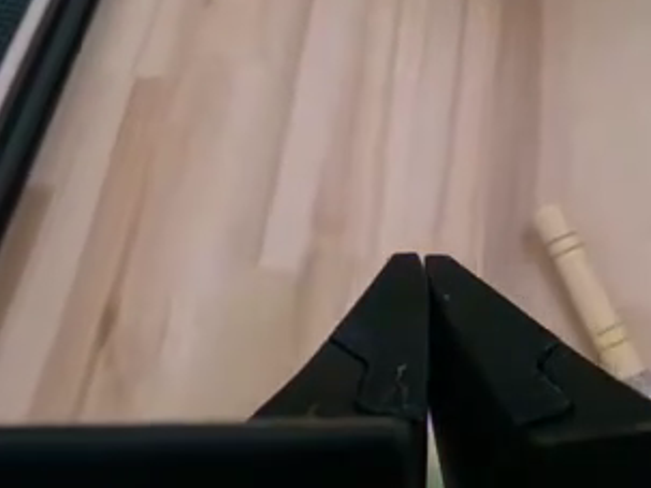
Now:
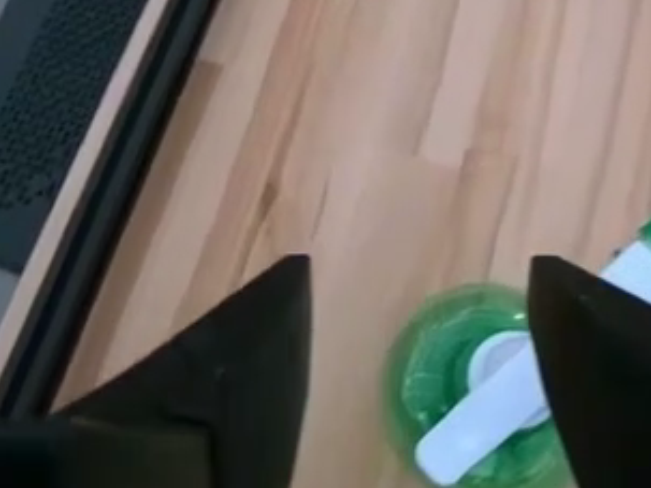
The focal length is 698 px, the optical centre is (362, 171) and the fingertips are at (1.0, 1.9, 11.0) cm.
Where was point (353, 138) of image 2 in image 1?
[192, 254]
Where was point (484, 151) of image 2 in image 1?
[322, 255]
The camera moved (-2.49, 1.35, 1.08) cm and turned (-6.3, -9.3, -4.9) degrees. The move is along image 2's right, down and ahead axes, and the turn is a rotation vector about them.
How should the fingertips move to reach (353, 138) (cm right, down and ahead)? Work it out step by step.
In image 1: (192, 254)
Lens distortion: small
Corrected for the turn = (192, 254) rotated by (6.3, 9.3, 4.9) degrees = (306, 166)
Parallax in x = 306 - 353 = -47 px
Pixels from centre = 306 - 362 = -56 px
Depth = (focal length * move right - pixels from centre * move ahead) / parallax = (698 * (-2.49) - (-56) * 1.08) / (-47) = (-1738.02 - (-60.48)) / (-47) = -1677.54 / (-47) = 35.7 cm
Right of the camera = (x - centre x) * depth / focal length = (353 - 362) * 35.7 / 698 = -0.5 cm
Down from the camera = (y - centre y) * depth / focal length = (138 - 171) * 35.7 / 698 = -1.7 cm
Offset = (right, down, depth) - fingertips = (-0.5, -1.7, 35.7) - (1.0, 1.9, 11.0) = (-1.5, -3.6, 24.7) cm
Between the fingers? no
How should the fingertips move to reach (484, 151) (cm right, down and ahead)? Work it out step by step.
In image 1: (322, 255)
Lens distortion: small
Corrected for the turn = (322, 255) rotated by (6.3, 9.3, 4.9) degrees = (432, 179)
Parallax in x = 432 - 484 = -52 px
Pixels from centre = 432 - 362 = 70 px
Depth = (focal length * move right - pixels from centre * move ahead) / parallax = (698 * (-2.49) - 70 * 1.08) / (-52) = (-1738.02 - 75.6) / (-52) = -1813.62 / (-52) = 34.9 cm
Right of the camera = (x - centre x) * depth / focal length = (484 - 362) * 34.9 / 698 = 6.1 cm
Down from the camera = (y - centre y) * depth / focal length = (151 - 171) * 34.9 / 698 = -1.0 cm
Offset = (right, down, depth) - fingertips = (6.1, -1.0, 34.9) - (1.0, 1.9, 11.0) = (5.1, -2.9, 23.9) cm
Between the fingers? no
